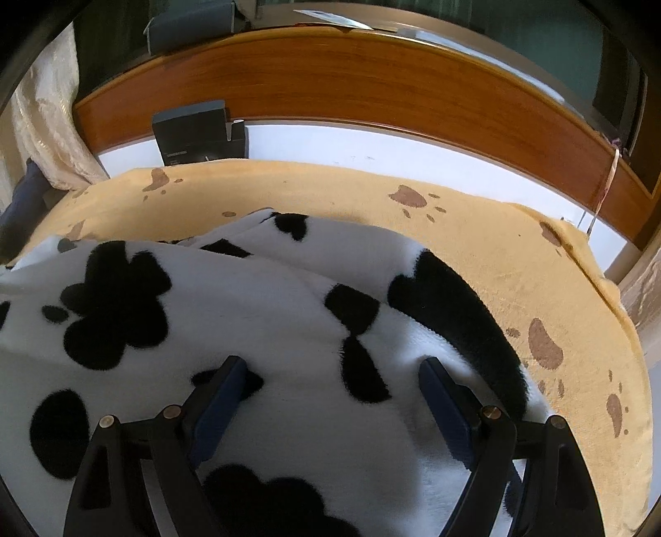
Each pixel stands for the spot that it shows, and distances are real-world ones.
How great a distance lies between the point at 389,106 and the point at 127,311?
28.1 centimetres

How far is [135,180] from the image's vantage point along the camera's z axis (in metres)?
0.233

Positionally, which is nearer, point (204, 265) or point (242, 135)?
point (204, 265)

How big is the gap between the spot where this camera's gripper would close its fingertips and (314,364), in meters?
0.017

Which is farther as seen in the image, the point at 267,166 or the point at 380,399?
the point at 267,166

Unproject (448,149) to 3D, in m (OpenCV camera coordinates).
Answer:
(0.128, -0.157, 0.230)

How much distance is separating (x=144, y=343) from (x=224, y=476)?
80 millimetres

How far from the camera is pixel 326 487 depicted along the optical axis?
3.16 inches

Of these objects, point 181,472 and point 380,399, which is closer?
point 181,472

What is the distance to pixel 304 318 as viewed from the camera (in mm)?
127

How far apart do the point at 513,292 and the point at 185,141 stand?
1.197 ft

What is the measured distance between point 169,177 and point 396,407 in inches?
12.49

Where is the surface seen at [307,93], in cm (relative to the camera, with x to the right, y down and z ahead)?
(-2.5, -20.0, 20.0)

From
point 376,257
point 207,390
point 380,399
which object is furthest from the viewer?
point 376,257

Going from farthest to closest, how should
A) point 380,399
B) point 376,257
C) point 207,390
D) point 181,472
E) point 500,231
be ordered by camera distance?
point 500,231
point 376,257
point 380,399
point 207,390
point 181,472

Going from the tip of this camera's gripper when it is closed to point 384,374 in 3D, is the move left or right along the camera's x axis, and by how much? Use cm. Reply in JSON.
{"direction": "right", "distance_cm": 2.3}

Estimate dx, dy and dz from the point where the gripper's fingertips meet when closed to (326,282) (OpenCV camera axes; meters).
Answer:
(-0.005, -0.041, 0.007)

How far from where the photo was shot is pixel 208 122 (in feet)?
0.677

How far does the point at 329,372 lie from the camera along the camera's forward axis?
11.4 cm

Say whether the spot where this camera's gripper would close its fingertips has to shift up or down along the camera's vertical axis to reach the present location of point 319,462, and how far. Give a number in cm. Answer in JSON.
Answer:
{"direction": "down", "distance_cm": 3.4}

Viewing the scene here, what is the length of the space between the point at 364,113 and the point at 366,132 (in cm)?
2.2

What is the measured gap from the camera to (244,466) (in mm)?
84

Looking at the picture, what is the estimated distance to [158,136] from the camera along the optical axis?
205mm

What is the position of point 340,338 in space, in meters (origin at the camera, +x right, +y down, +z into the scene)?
(0.004, 0.023, 0.124)

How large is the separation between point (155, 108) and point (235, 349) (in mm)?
323

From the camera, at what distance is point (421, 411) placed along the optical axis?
0.337 ft

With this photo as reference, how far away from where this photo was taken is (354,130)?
0.760ft
